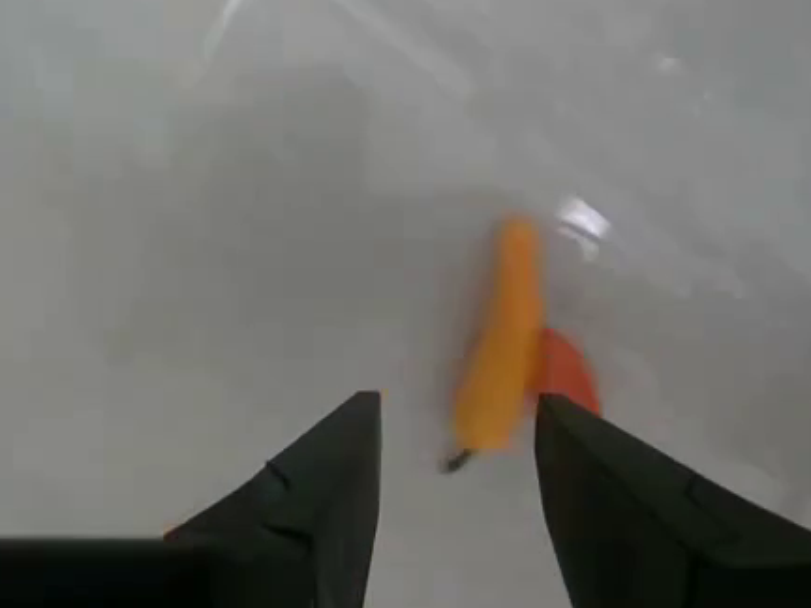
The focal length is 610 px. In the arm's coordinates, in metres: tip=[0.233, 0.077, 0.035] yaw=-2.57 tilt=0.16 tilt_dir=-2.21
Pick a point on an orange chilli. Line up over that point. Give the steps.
Orange chilli: at (494, 355)
Going straight down, the gripper lands at: (421, 326)
Offset right in the picture ≈ 0.017 m
Offset up in the picture ≈ -0.006 m
Picture right, in the arm's axes = (cos(yaw), sin(yaw)) = (cos(-2.57), sin(-2.57)) = (-0.841, -0.541)
Picture up, in the arm's axes = (-sin(yaw), cos(yaw)) = (0.541, -0.841)
Move = offset right * picture right + offset up * picture up = 0.017 * (-0.841, -0.541) + (-0.006) * (0.541, -0.841) = (-0.018, -0.004) m
Target = tip + move = (0.233, 0.077) + (-0.018, -0.004) = (0.215, 0.073) m
Distance to move = sqrt((-0.018)^2 + (-0.004)^2) = 0.018 m
Lined up already (within 0.02 m)? 0.018 < 0.02, so yes
